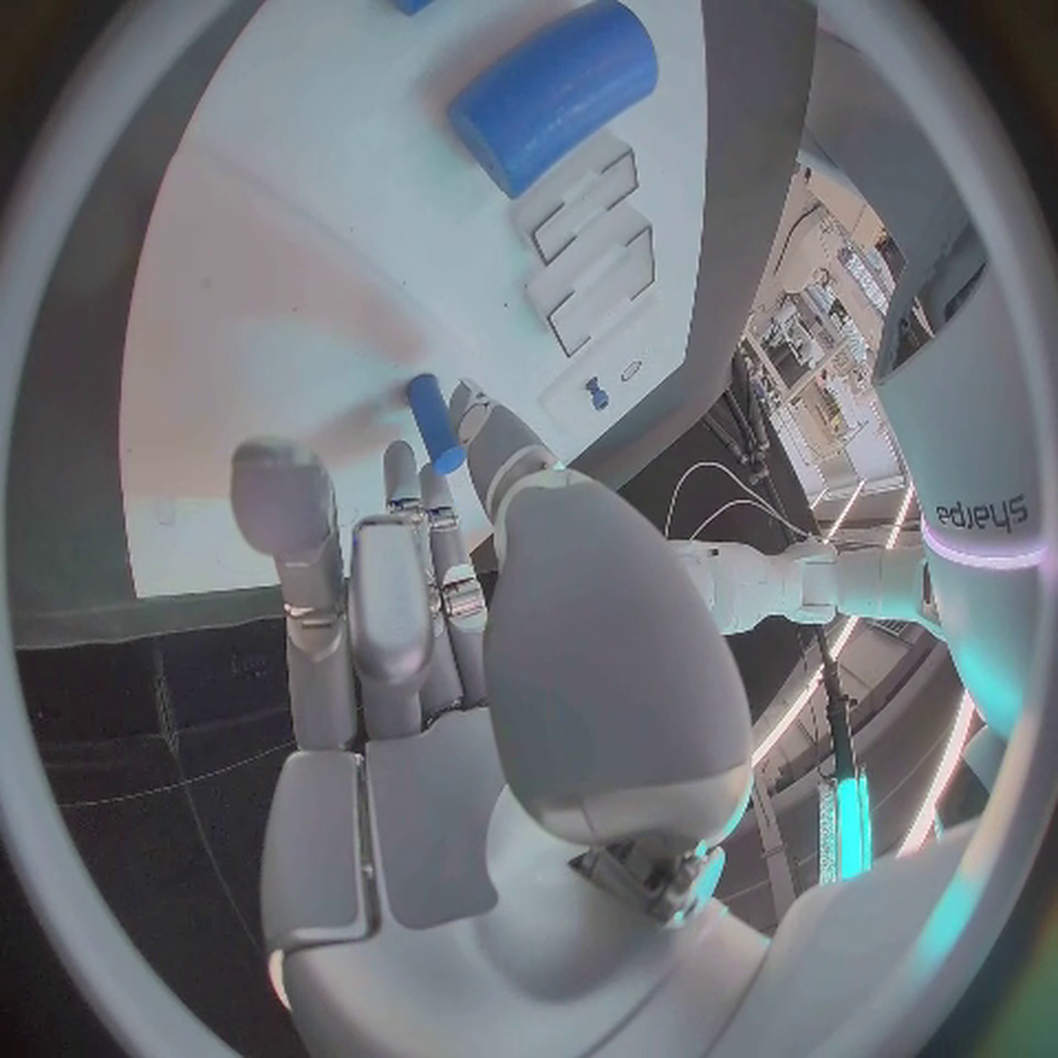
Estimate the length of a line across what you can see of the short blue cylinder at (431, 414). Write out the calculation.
True size ≈ 4.4 cm
Edges: (419, 378), (451, 469)
Apparent size = √((451 - 419)² + (469 - 378)²) = 96 px
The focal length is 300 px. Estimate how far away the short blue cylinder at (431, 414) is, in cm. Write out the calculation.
Distance from the camera = focal length × true size / apparent size = 300 × 4.4 / 96 = 13.8 cm
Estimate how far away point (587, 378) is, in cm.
22.8
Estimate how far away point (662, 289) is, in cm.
18.2
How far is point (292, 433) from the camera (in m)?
0.12
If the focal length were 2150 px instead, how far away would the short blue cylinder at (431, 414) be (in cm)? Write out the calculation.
Distance from the camera = focal length × true size / apparent size = 2150 × 4.4 / 96 = 98.5 cm
